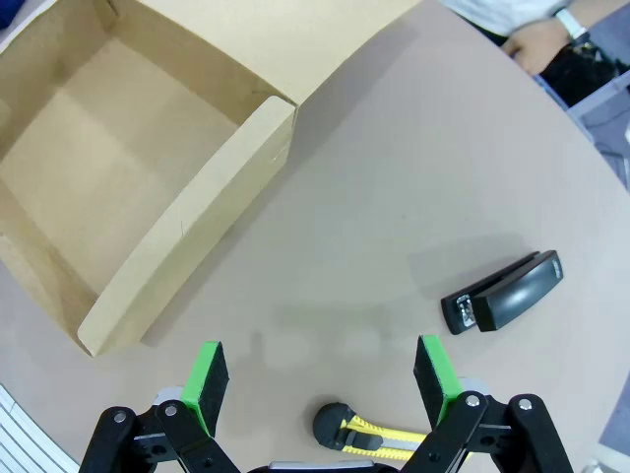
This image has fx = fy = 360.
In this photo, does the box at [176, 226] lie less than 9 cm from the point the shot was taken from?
no
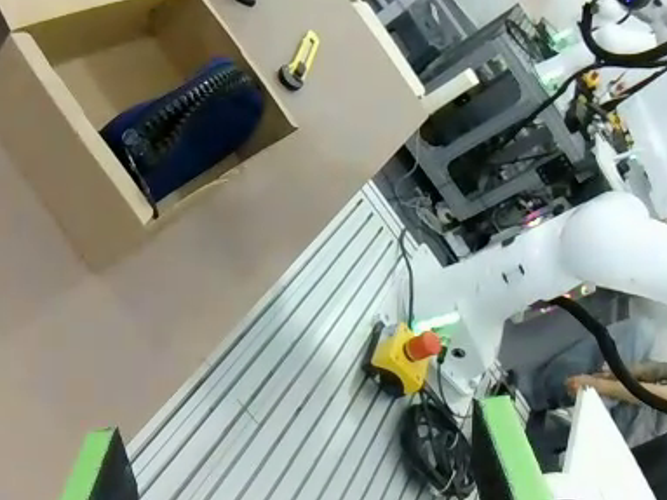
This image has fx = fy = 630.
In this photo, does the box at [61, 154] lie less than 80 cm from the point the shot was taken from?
yes
